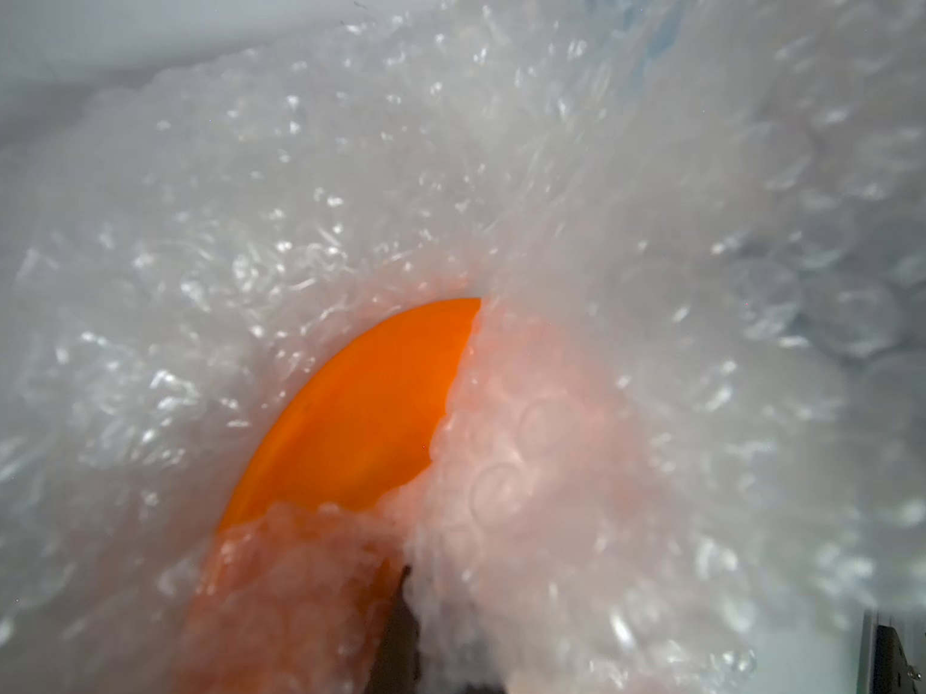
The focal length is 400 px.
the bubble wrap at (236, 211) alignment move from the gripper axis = 4.0 cm left, 7.5 cm up
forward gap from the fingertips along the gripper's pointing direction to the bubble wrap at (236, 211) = 2.6 cm
